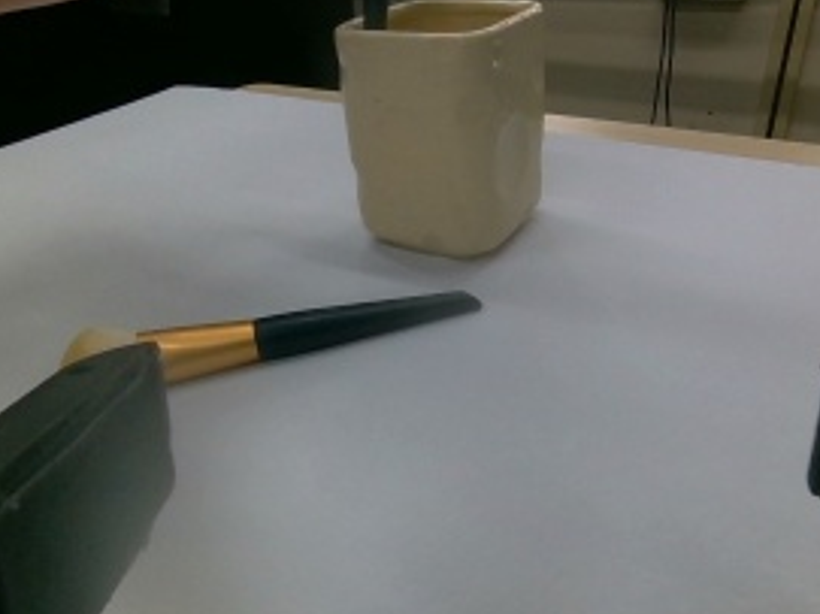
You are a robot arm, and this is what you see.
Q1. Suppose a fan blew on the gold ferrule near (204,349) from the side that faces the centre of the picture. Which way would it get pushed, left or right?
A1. left

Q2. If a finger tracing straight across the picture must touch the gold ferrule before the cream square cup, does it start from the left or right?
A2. left

